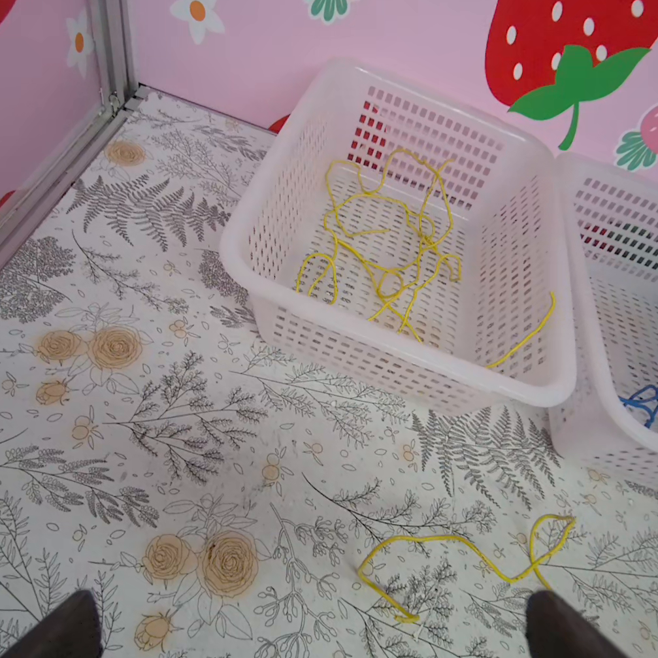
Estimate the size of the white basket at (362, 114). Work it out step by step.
Actual span ≈ 26.5 cm
Opposite edges: (252, 179), (570, 305)
Span in the image = √((570 − 252)² + (305 − 179)²) = 342 px
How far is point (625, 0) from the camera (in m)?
0.438
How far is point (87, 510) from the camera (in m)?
0.289
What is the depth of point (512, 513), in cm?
36.2
